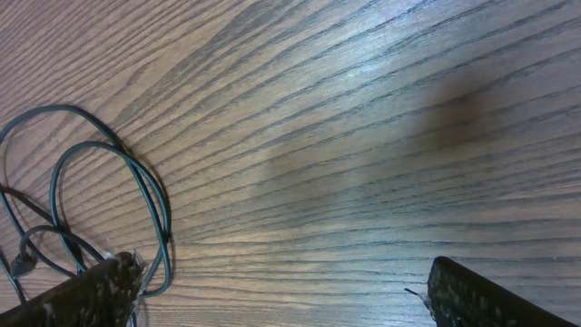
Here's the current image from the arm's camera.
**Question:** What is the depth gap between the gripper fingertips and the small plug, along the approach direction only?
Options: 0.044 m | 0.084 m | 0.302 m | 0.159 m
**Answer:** 0.159 m

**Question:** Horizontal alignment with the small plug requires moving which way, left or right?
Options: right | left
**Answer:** left

